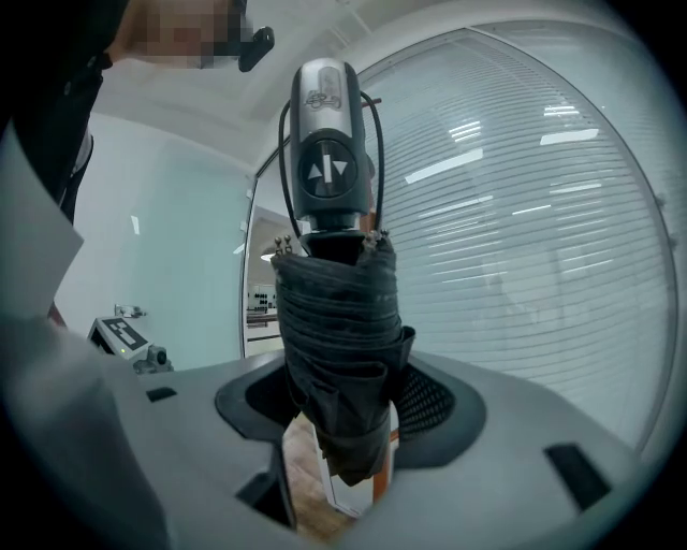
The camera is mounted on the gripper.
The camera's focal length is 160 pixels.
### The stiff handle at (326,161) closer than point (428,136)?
yes

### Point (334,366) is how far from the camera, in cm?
Close to 7.1 cm.

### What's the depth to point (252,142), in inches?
About 42.8 in from the camera.

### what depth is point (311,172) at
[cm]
It's roughly 7.7 cm from the lens.

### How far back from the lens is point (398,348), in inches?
It's 2.9 in away.

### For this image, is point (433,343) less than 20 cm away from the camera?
no

